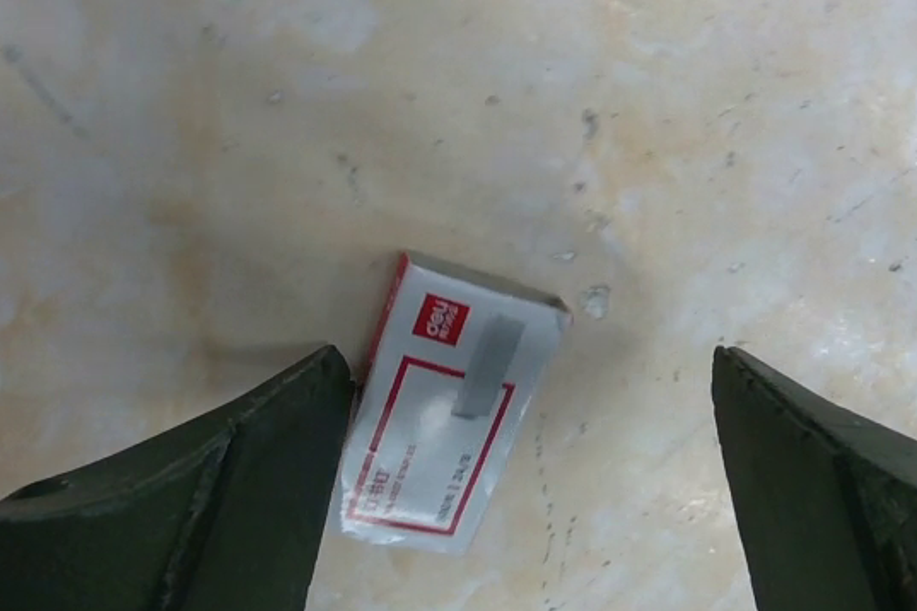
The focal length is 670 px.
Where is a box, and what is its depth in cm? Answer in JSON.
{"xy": [463, 347], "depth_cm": 14.7}
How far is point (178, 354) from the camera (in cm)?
14.3
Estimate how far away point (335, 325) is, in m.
0.15
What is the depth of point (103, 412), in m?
0.14
